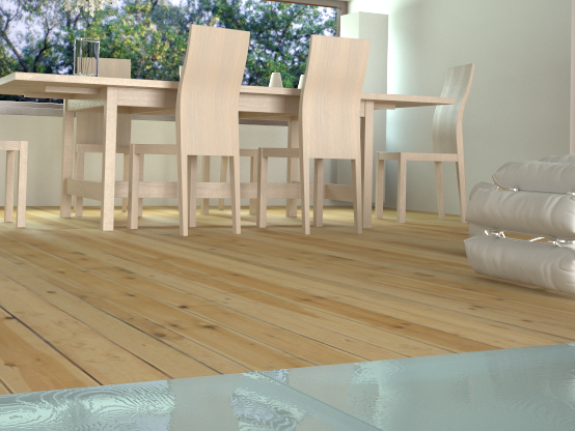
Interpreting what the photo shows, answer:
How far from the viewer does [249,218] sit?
19.1ft

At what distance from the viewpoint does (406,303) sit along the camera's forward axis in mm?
2559

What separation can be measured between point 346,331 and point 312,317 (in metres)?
0.17

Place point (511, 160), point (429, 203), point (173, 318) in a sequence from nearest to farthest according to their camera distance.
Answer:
point (173, 318)
point (511, 160)
point (429, 203)

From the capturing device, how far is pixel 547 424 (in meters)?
1.43

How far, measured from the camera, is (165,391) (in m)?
1.53

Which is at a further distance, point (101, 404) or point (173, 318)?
point (173, 318)

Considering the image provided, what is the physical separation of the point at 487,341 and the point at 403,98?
3.24m

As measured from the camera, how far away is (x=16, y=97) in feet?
22.0

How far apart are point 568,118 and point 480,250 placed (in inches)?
123

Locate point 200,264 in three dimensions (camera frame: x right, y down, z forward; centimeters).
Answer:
(-31, 17, 328)

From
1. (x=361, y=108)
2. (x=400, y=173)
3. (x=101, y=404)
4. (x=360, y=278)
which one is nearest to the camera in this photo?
(x=101, y=404)

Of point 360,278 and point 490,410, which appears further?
point 360,278

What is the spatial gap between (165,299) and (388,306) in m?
0.59

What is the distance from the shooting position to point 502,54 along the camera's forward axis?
20.9 ft

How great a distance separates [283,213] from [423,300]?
3758mm

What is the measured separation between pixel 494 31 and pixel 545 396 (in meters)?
5.19

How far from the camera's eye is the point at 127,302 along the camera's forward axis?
7.93ft

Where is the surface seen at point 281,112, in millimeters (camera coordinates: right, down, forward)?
(-31, -559, 4957)

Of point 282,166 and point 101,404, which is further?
point 282,166

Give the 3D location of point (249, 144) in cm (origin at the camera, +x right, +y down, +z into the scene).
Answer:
(-30, -56, 721)

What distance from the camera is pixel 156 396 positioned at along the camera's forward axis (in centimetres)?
150

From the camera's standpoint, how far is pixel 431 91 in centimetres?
705
